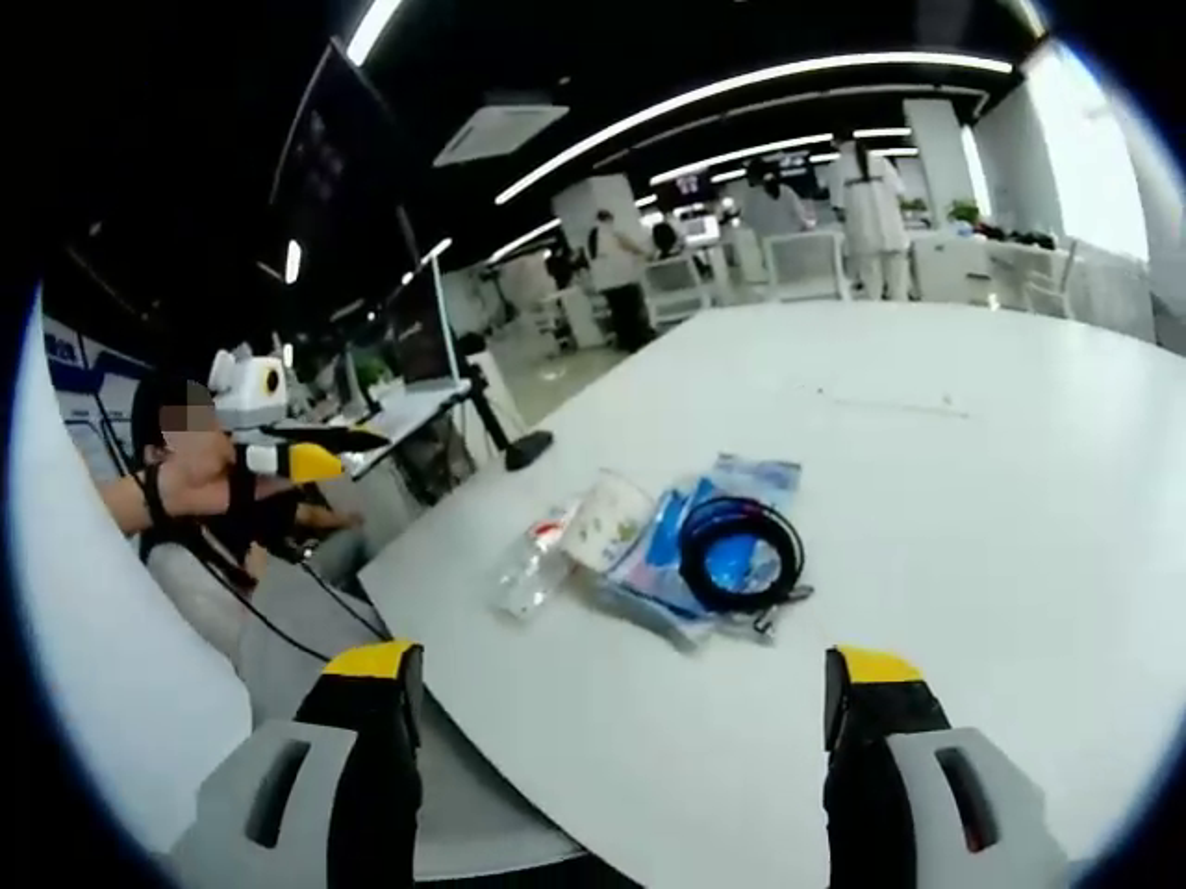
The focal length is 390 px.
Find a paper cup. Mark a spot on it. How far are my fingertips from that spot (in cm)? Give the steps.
Where the fingertips would meet: pixel (646, 623), depth ≈ 12.8 cm
Paper cup: pixel (616, 510), depth ≈ 34.3 cm
Ahead = object depth − fingertip depth = 34.3 − 12.8 = 21.5 cm
Right of the fingertips ≈ -1.0 cm
Down from the fingertips ≈ -1.5 cm
Straight-line distance = √(ahead² + right² + down²) = √(21.5² + (-1.0)² + (-1.5)²) = 21.6 cm
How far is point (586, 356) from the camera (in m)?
4.113
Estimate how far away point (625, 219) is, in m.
4.062
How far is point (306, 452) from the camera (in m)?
0.229
